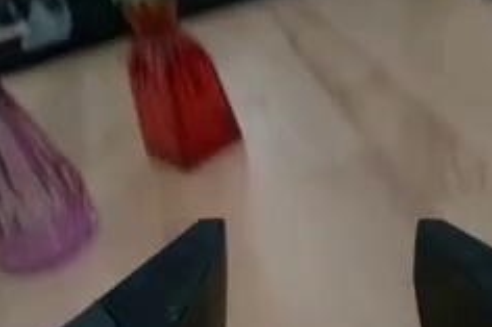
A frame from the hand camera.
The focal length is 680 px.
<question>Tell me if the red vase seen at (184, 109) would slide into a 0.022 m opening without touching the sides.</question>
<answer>no</answer>
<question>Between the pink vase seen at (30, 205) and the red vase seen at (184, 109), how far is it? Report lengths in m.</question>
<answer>The segment joining the red vase seen at (184, 109) and the pink vase seen at (30, 205) has a length of 0.110 m.</answer>
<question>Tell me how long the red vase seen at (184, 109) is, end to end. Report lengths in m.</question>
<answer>The object referred to as the red vase seen at (184, 109) is roughly 0.107 m long.</answer>
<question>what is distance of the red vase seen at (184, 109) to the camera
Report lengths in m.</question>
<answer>The estimated depth of the red vase seen at (184, 109) from the camera is 0.430 m.</answer>
